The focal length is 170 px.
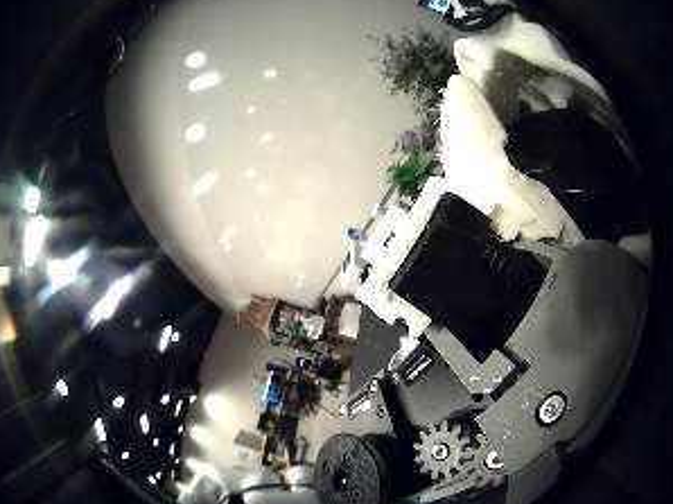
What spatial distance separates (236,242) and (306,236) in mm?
831

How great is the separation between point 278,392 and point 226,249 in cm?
488.2

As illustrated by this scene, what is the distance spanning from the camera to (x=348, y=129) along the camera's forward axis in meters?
0.624

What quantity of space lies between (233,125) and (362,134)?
2.135 feet

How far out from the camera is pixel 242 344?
205.36 inches

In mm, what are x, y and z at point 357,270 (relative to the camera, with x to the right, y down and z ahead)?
(103, 87, 820)

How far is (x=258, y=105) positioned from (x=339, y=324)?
1.732 metres

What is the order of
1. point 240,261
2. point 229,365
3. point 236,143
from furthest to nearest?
point 229,365 > point 240,261 > point 236,143

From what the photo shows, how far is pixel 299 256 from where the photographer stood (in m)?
1.449

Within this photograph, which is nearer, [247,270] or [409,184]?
[409,184]

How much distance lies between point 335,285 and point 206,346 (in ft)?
21.353

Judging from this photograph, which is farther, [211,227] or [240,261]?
[240,261]

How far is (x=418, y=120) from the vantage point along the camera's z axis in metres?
0.519

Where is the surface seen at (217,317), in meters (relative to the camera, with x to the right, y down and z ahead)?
(-4.638, 2.545, 5.606)

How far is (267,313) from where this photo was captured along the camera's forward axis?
2.354 meters

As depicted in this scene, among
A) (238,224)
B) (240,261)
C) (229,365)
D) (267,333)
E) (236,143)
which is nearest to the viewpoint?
(236,143)

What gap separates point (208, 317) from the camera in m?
5.069

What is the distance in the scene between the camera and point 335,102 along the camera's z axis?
0.542 m

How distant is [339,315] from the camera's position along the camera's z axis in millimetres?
1657

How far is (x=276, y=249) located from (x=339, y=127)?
3.623 ft

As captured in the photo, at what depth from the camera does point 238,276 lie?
7.392 ft

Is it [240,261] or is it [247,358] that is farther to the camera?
[247,358]

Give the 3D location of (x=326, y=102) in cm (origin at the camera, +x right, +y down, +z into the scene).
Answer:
(-4.2, -59.7, 54.7)
